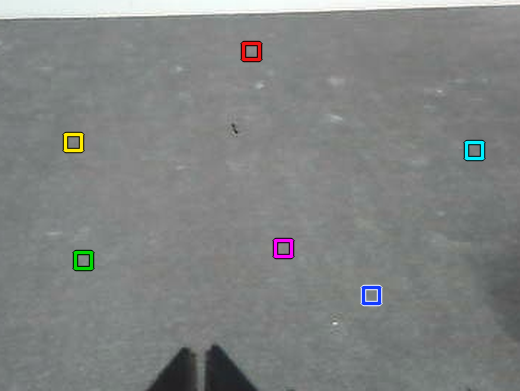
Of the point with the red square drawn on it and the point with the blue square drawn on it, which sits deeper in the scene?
the point with the red square drawn on it
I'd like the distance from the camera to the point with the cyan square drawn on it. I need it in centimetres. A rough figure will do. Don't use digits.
forty-six centimetres
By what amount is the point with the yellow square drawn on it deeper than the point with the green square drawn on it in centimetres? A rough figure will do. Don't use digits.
eleven centimetres
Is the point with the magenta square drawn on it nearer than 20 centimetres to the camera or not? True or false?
false
